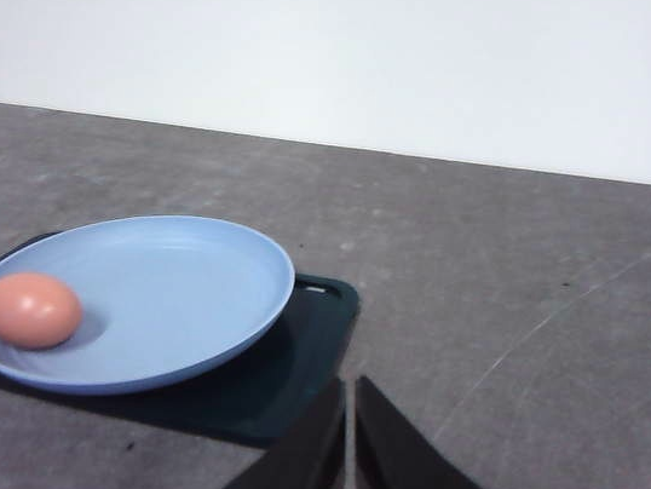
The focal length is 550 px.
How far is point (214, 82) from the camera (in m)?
0.74
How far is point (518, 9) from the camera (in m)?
0.64
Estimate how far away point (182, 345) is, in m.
0.34
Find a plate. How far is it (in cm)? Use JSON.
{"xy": [177, 292], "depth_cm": 38.5}
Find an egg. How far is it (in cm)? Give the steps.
Location: (29, 310)
Endpoints: (31, 272), (31, 347)
Span in the image = 347 - 272 = 75 px
Real span: about 4.4 cm
Depth = focal length * real span / span in the image = 550 * 4.4 / 75 = 32.3 cm
